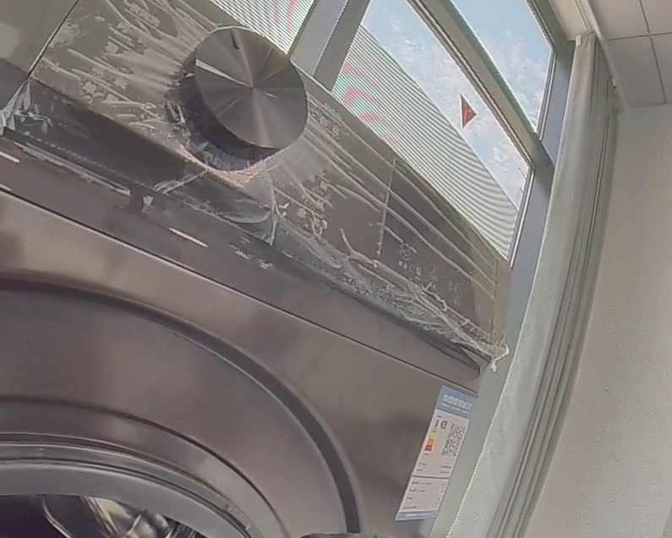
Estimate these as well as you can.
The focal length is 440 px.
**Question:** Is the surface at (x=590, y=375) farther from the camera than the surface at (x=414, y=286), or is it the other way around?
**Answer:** The surface at (x=590, y=375)

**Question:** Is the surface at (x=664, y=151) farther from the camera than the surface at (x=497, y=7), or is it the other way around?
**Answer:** The surface at (x=664, y=151)

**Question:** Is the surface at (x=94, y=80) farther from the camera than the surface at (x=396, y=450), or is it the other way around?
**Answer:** The surface at (x=396, y=450)

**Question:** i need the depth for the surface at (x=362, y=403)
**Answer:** 10.2 inches

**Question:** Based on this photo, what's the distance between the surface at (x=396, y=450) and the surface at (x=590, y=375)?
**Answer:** 89.4 inches

